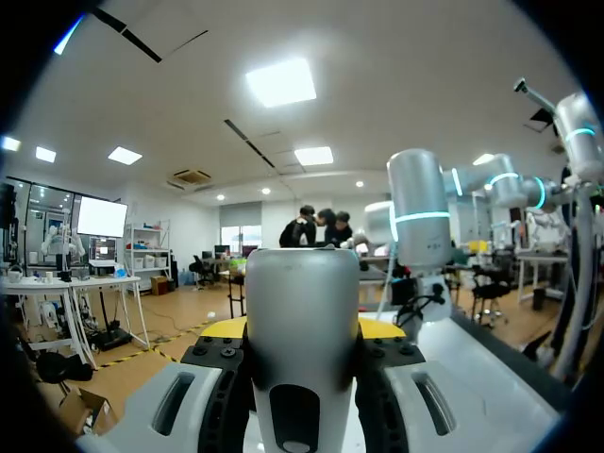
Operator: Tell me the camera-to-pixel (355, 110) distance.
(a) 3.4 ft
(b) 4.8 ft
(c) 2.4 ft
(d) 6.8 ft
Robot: d
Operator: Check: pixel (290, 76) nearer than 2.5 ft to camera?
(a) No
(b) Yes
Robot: a
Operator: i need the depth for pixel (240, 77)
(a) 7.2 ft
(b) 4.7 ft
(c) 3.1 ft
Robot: b
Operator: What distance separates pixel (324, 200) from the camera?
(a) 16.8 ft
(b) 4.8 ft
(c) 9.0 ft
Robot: a
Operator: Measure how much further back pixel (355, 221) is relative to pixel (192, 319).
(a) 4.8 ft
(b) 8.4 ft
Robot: b
